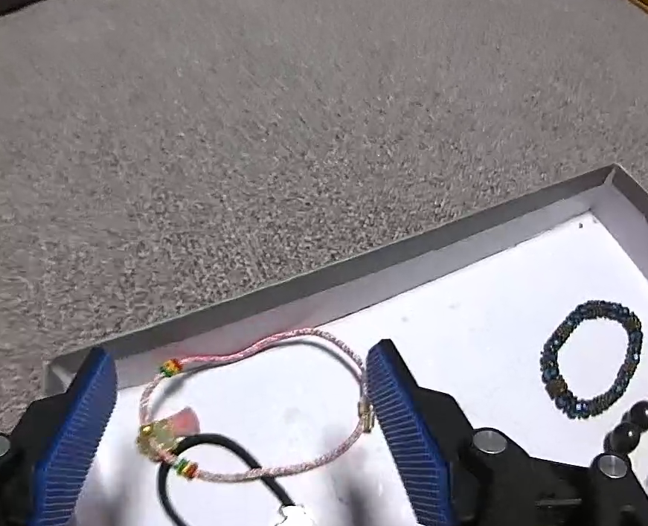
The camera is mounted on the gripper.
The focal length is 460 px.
the point at (21,302) vs the point at (280,64) nearer:
point at (21,302)
the point at (88,205) vs the point at (212,392) nearer:
point at (212,392)
the point at (66,492) vs the point at (387,314) nearer:
point at (66,492)
the point at (21,302) to the point at (212,392) dist (m):
0.104
the point at (280,64) / the point at (66,492) distance (m):
0.322
the point at (476,315) depth value (m):
0.195
direct distance the point at (387,314)–the point at (476,315) (m):
0.041
